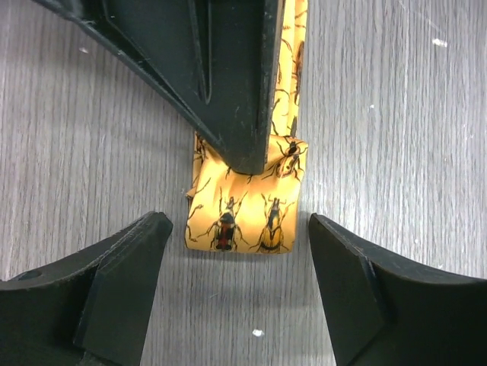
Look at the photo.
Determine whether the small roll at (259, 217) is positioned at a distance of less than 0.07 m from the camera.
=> No.
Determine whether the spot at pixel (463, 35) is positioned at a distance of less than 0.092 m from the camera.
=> No.
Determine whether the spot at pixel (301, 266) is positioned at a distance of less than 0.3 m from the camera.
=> Yes.
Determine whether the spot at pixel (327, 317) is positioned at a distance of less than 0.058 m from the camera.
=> No.
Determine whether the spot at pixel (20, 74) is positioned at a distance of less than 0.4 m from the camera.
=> Yes.
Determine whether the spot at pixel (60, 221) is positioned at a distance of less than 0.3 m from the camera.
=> Yes.
